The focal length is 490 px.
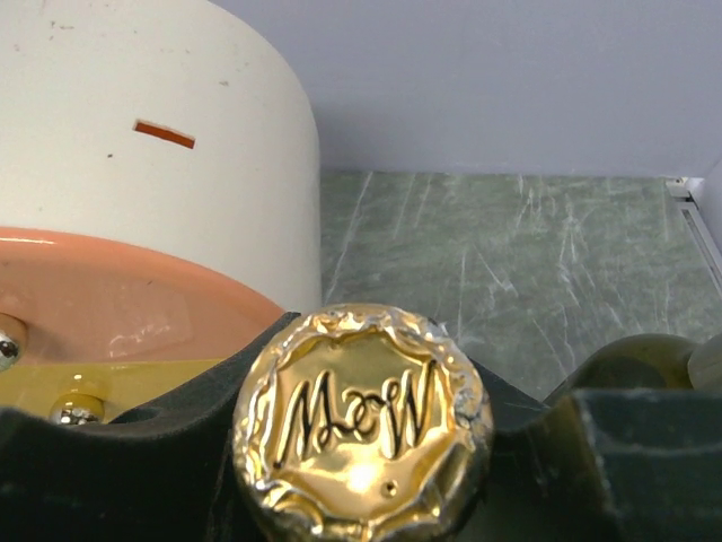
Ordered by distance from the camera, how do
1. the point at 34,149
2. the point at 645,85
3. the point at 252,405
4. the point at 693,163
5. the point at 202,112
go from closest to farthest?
the point at 252,405
the point at 34,149
the point at 202,112
the point at 645,85
the point at 693,163

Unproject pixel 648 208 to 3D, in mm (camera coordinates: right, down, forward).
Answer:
(303, -66, 502)

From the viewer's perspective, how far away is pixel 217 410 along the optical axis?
0.256ft

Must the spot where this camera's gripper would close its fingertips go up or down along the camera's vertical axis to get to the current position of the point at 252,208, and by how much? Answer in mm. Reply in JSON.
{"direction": "up", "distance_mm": 43}

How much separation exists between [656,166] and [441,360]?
0.551 meters

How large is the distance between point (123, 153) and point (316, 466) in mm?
149

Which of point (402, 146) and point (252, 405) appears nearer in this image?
point (252, 405)

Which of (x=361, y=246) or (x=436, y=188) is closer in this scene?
(x=361, y=246)

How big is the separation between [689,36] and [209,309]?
0.452 m

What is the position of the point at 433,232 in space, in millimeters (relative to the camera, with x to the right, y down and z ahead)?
(71, -38, 474)

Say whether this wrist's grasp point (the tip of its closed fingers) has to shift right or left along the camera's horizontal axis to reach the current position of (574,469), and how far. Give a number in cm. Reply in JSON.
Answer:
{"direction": "right", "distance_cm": 1.7}

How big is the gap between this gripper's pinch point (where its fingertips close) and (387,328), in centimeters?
7.1

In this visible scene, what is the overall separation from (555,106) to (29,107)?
0.423m

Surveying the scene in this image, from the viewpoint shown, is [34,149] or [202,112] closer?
[34,149]

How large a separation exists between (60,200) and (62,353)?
0.236ft

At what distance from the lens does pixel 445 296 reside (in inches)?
17.13

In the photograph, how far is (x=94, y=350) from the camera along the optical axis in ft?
0.642

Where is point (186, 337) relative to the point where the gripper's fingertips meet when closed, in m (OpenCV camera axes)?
(-0.067, 0.008, 0.043)

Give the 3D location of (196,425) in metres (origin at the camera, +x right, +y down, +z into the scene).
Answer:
(-0.023, 0.021, 0.068)

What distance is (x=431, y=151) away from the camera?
49.9 centimetres

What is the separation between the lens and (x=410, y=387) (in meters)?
0.075

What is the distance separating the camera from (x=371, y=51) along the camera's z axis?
0.410m

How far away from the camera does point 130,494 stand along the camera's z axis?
54 millimetres

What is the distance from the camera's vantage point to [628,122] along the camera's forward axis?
1.545 feet

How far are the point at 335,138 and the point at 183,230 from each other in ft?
1.112

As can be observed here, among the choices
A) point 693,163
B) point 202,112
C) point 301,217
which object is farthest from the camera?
point 693,163

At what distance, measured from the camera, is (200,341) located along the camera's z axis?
19.5 centimetres
